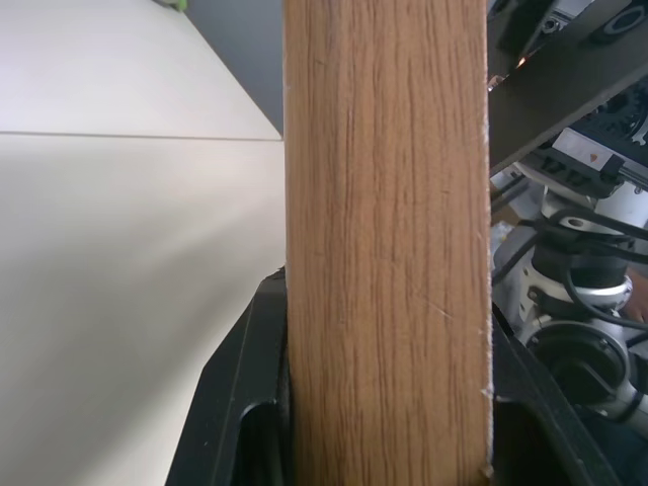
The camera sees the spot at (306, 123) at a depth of 2.4 inches.
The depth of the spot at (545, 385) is 2.5 inches.
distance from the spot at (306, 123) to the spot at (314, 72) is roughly 0.3 inches
